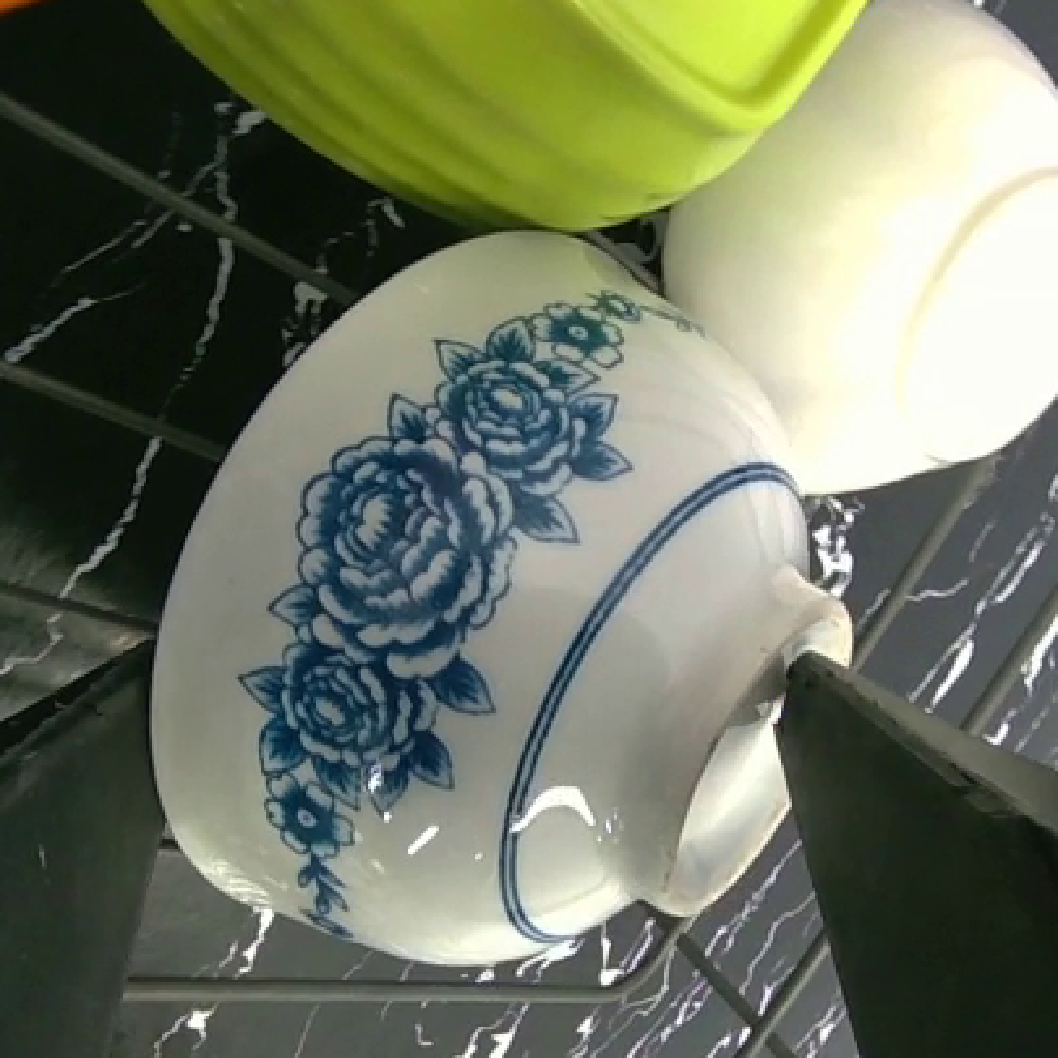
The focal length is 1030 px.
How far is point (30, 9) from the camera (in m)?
0.138
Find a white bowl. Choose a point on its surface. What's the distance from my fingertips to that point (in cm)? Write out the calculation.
Where the fingertips would meet: at (476, 675), depth: about 14.9 cm
White bowl: at (492, 607), depth: about 11.4 cm
Forward = object depth - fingertip depth = 11.4 - 14.9 = -3.5 cm
Right of the fingertips: about 0.2 cm
Down from the fingertips: about -1.2 cm
Total distance = sqrt(forward^2 + right^2 + down^2) = sqrt((-3.5)^2 + 0.2^2 + (-1.2)^2) = 3.7 cm
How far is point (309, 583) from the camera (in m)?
0.119
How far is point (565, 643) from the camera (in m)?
0.114
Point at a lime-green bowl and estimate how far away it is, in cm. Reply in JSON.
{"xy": [557, 66], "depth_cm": 10.7}
